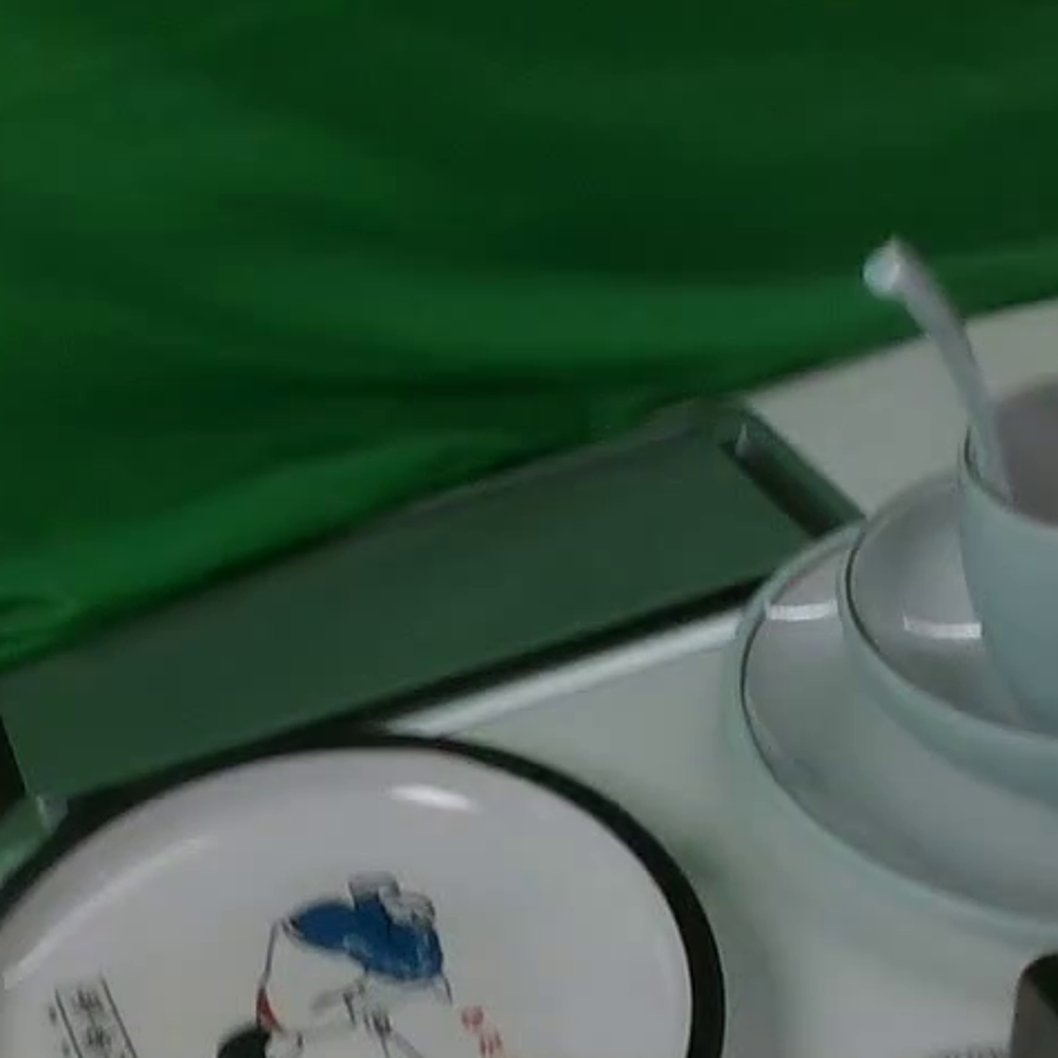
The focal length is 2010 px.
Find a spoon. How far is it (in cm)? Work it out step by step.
Location: (896, 275)
Edge pixels: (881, 248), (999, 445)
Size in the image = √((999 − 881)² + (445 − 248)²) = 230 px
Real size ≈ 5.8 cm
Depth = focal length × real size ÷ size in the image = 2010 × 5.8 ÷ 230 = 50.7 cm
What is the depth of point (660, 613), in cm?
59.8
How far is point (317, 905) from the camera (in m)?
0.509
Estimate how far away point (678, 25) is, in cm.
61.5
